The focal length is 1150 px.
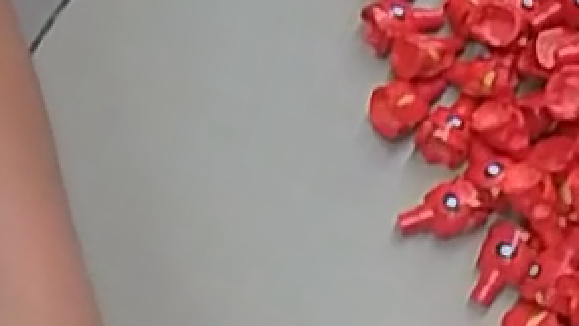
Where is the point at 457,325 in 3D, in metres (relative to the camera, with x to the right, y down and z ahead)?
(0.051, 0.050, 0.352)

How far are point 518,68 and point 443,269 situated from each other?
0.226 ft

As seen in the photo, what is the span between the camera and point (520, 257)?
0.346 m

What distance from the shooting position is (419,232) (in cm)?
36.1

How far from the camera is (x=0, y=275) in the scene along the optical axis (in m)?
0.299

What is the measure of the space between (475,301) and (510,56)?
0.256ft

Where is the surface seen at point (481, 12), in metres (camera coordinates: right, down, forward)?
(0.061, -0.048, 0.368)

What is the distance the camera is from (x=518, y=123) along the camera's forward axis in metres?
0.358

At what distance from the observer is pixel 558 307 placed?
334 millimetres

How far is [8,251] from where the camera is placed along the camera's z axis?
0.303 metres

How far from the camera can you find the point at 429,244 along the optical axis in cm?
36.2

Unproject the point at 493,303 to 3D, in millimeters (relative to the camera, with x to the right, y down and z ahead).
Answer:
(62, 43, 350)

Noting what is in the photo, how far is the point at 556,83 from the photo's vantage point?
35.2 centimetres

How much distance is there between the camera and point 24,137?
324mm
